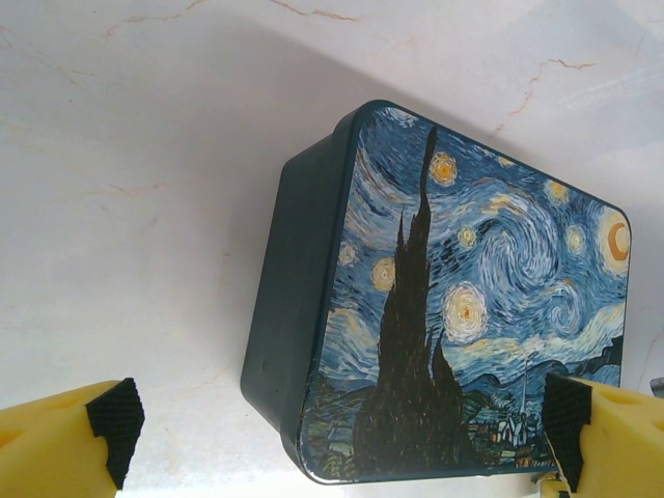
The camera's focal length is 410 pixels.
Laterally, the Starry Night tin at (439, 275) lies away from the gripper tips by 3.6 centimeters right.
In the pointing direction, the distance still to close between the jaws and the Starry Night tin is 5.9 centimeters.
